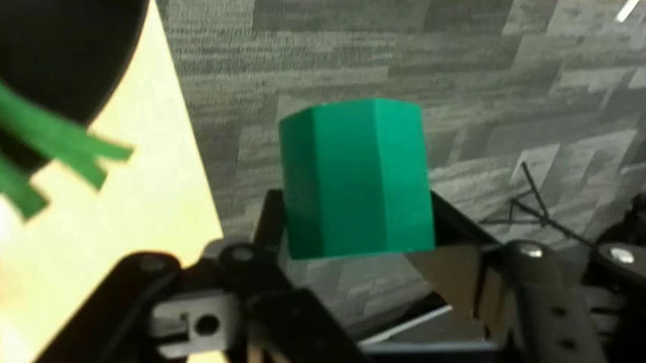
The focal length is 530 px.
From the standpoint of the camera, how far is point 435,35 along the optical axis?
1508mm

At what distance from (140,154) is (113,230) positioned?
0.044 metres

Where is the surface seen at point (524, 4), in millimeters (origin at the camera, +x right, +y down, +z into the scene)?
(583, -518, 1648)

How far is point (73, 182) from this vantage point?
24.8 centimetres

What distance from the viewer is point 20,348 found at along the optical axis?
0.270 metres

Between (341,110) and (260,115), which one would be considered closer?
(341,110)

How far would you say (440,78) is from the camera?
1604mm

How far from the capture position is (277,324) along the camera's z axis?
3.52 inches

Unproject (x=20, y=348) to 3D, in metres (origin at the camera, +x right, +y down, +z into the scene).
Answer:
(-0.162, 0.090, 0.271)

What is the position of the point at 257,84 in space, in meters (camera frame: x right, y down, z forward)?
(-0.154, -0.225, 1.239)

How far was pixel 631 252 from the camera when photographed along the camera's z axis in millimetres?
129

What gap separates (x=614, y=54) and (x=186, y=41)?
1.679m

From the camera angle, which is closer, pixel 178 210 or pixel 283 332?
pixel 283 332

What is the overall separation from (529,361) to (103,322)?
0.072m

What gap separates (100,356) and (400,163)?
9.3 centimetres

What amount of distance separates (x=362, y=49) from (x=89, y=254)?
1191mm

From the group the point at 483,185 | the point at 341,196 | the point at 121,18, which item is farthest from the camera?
the point at 483,185

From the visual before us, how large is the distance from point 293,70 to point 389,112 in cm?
116.2

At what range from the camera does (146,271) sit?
0.358 feet

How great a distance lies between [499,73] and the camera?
1756 millimetres

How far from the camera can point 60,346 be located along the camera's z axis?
8.6 centimetres

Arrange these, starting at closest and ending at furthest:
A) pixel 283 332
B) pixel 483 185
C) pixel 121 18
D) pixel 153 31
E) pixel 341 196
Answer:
pixel 283 332 < pixel 341 196 < pixel 121 18 < pixel 153 31 < pixel 483 185
